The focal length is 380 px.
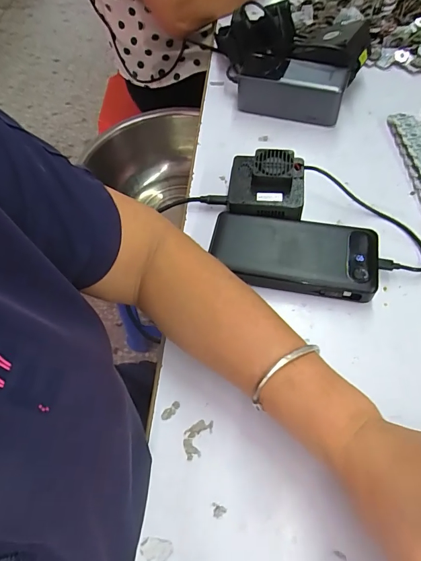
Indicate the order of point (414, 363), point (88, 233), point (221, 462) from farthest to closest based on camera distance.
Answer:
point (414, 363) > point (221, 462) > point (88, 233)

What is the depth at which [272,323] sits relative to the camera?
0.886 ft

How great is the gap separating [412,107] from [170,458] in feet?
1.694

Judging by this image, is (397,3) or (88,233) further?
(397,3)

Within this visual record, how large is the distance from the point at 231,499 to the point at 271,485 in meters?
0.031

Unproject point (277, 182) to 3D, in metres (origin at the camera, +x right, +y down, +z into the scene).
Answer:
(0.068, -0.100, 0.386)

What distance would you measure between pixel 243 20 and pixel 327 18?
0.191 m

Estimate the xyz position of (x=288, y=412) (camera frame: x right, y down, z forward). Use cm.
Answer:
(5.1, 8.6, 24.9)

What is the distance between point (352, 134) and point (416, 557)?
18.11 inches

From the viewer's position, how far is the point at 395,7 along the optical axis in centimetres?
61.5

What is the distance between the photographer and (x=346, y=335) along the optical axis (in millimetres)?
338

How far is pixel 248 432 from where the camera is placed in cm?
30.1

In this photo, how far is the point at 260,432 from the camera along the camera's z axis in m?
0.300

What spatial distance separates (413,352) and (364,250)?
0.100 meters

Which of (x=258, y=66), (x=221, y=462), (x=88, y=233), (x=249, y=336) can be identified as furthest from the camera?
(x=258, y=66)

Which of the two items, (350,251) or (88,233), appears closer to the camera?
(88,233)

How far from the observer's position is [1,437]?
0.171 meters

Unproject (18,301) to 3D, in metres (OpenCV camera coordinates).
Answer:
(-0.097, 0.011, 0.191)

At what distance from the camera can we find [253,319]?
26.7cm

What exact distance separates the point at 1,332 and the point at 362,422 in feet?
0.694

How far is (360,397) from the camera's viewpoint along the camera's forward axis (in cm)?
25.3

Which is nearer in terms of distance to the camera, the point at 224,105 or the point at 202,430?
the point at 202,430

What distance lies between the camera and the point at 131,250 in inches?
10.47
